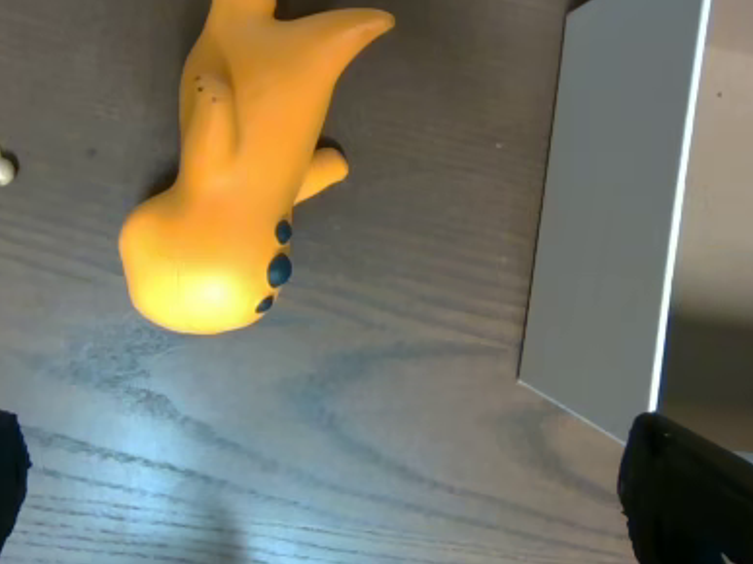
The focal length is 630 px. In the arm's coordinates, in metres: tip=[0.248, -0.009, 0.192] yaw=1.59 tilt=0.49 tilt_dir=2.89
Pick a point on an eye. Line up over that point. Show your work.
Eye: pixel (281, 267)
Where the gripper would land: (256, 315)
Error right in the image: about 0.009 m
Error up in the image: about 0.018 m
Image right, in the arm's axes = (cos(yaw), sin(yaw)) = (cos(1.59), sin(1.59)) = (-0.019, 1.000)
Image up, in the arm's axes = (-sin(yaw), cos(yaw)) = (-1.000, -0.019)
Move = error right * image right + error up * image up = 0.009 * (-0.019, 1.000) + 0.018 * (-1.000, -0.019) = (-0.018, 0.009) m
Goal = tip + move = (0.248, -0.009) + (-0.018, 0.009) = (0.230, 0.000) m
Distance to move = sqrt((-0.018)^2 + 0.009^2) = 0.02012 m
Lined up before moving (within 0.02 m)? 0.02012 >= 0.02, so no
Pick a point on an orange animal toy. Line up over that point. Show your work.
Orange animal toy: pixel (207, 232)
Where the gripper would land: (256, 315)
Error right in the image: about -0.018 m
Error up in the image: about 0.031 m
Image right, in the arm's axes = (cos(yaw), sin(yaw)) = (cos(1.59), sin(1.59)) = (-0.019, 1.000)
Image up, in the arm's axes = (-sin(yaw), cos(yaw)) = (-1.000, -0.019)
Move = error right * image right + error up * image up = -0.018 * (-0.019, 1.000) + 0.031 * (-1.000, -0.019) = (-0.031, -0.019) m
Goal = tip + move = (0.248, -0.009) + (-0.031, -0.019) = (0.217, -0.028) m
Distance to move = sqrt((-0.031)^2 + (-0.019)^2) = 0.036 m
Lined up before moving (within 0.02 m)? 0.036 >= 0.02, so no
